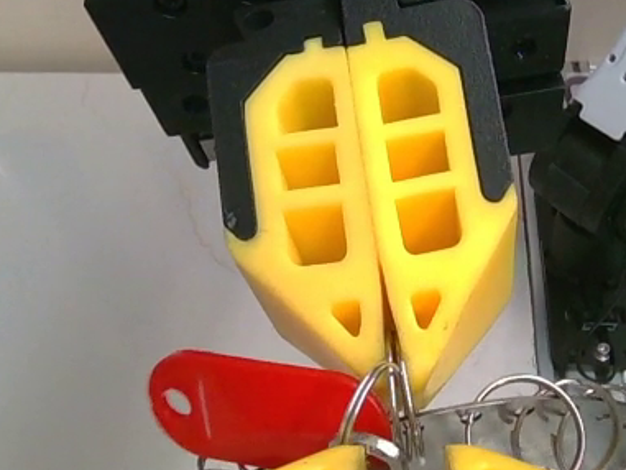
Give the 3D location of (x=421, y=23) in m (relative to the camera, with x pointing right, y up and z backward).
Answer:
(0.020, 0.038, -0.115)

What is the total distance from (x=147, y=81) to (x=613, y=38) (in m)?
0.691

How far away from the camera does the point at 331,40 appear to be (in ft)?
0.387

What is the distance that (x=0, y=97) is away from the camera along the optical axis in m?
0.804

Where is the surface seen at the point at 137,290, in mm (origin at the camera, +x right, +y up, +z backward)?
(-147, -47, -569)

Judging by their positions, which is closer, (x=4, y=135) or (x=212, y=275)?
(x=212, y=275)

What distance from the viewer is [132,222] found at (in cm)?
62.7

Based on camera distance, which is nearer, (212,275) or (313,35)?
(313,35)

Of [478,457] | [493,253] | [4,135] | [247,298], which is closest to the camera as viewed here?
[478,457]

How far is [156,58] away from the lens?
0.470ft

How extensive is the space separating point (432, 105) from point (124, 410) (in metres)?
0.434

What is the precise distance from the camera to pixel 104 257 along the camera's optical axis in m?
0.601

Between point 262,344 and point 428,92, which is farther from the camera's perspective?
point 262,344

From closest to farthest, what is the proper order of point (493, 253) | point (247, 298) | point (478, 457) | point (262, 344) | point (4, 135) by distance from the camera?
point (478, 457)
point (493, 253)
point (262, 344)
point (247, 298)
point (4, 135)

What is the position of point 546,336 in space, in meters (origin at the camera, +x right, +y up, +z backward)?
(0.180, -0.078, -0.482)

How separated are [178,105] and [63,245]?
0.503 metres

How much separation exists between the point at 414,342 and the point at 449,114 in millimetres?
39

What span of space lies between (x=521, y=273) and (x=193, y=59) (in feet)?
1.426

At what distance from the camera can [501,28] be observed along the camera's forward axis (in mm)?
144

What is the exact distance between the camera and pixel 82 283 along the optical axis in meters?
0.582

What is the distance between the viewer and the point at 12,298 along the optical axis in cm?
58.1

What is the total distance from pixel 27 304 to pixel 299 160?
521 mm

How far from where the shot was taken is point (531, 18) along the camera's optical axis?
14.2 cm
